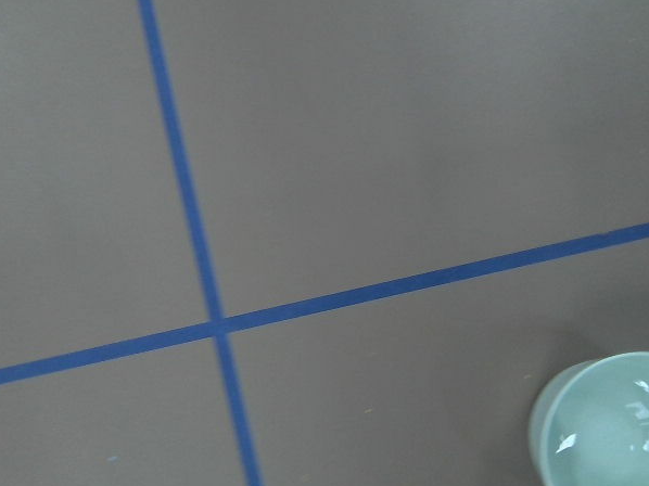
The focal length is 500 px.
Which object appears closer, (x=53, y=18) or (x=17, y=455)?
(x=17, y=455)

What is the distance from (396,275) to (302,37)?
0.585 feet

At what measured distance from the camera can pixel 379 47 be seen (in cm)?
35.3

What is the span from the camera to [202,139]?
0.35 meters

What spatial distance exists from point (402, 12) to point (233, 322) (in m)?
0.25

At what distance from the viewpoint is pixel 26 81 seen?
1.136ft

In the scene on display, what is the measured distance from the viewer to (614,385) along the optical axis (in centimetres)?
33.3

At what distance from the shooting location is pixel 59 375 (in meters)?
0.33

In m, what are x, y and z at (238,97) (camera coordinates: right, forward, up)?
(-0.060, 0.348, 0.101)

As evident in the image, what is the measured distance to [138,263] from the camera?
339mm

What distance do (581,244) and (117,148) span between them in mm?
324

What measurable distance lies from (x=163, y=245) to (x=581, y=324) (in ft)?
0.94

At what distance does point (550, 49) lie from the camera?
35.5 centimetres

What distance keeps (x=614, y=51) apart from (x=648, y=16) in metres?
0.04

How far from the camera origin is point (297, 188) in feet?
1.13

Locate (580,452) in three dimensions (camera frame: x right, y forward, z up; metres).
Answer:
(0.168, 0.331, -0.138)

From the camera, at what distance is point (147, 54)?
0.35m

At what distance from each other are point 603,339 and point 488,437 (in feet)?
0.34

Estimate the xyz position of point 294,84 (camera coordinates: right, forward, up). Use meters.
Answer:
(-0.021, 0.350, 0.111)
